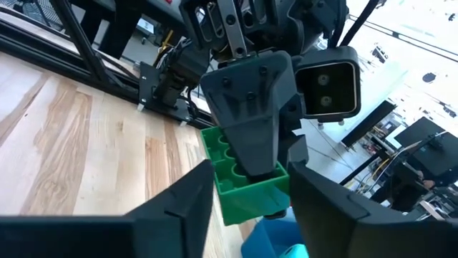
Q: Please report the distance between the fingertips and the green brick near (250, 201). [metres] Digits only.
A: 0.015
